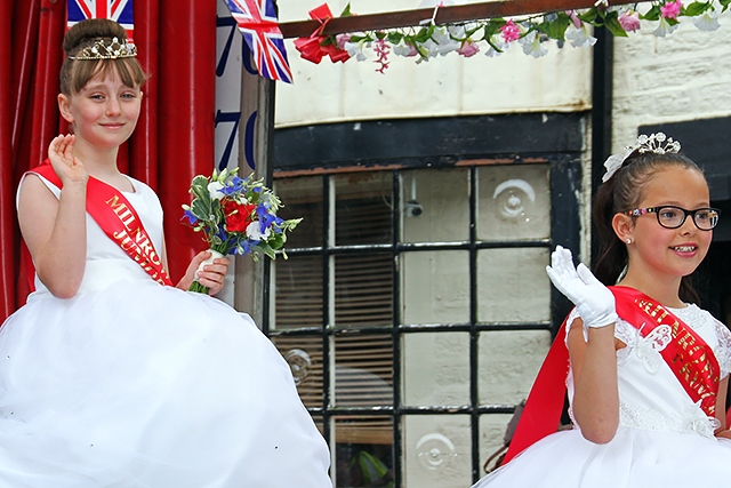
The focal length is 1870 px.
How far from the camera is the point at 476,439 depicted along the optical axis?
878 centimetres

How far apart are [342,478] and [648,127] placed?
7.46 ft

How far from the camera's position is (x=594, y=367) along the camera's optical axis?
177 inches

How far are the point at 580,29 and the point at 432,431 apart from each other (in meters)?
3.23

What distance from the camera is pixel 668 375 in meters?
4.85

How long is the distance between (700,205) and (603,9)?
1.12m

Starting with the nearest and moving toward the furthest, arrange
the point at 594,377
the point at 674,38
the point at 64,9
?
the point at 594,377 → the point at 64,9 → the point at 674,38

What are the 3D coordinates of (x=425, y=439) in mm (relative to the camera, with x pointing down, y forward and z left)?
(931, 8910, -286)

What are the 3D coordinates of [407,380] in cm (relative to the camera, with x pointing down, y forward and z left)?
(65, 900, -20)

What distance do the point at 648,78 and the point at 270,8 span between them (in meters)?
2.76

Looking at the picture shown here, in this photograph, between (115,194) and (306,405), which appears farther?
(306,405)

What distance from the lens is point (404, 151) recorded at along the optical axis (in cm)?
899

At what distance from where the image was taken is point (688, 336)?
16.2 feet

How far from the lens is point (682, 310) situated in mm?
5128

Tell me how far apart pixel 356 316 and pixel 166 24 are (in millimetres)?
2991

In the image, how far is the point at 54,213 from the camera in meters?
4.76

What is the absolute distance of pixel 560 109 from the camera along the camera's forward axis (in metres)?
8.68

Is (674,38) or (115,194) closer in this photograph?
(115,194)

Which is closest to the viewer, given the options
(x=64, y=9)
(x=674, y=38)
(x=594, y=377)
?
(x=594, y=377)

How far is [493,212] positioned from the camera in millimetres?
8897

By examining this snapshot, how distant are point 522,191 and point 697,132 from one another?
992 millimetres

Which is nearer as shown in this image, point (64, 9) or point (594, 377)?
point (594, 377)

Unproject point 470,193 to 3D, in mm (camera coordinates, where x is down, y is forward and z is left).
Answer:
(-240, 8923, -499)
